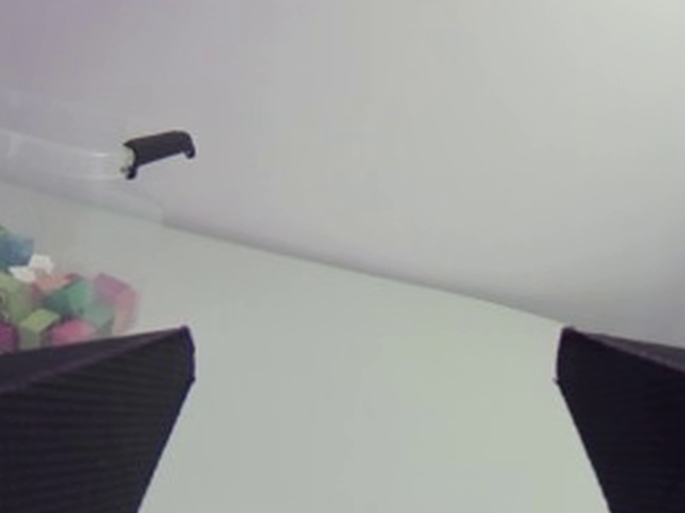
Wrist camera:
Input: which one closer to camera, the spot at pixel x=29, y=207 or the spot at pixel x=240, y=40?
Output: the spot at pixel x=29, y=207
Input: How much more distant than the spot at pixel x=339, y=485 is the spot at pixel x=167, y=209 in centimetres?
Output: approximately 45 centimetres
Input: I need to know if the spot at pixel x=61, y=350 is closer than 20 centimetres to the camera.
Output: yes
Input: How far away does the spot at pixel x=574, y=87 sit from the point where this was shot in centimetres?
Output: approximately 74 centimetres
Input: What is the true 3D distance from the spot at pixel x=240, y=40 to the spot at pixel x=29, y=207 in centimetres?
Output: approximately 48 centimetres
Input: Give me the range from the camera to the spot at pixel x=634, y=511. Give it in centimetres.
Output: approximately 8 centimetres
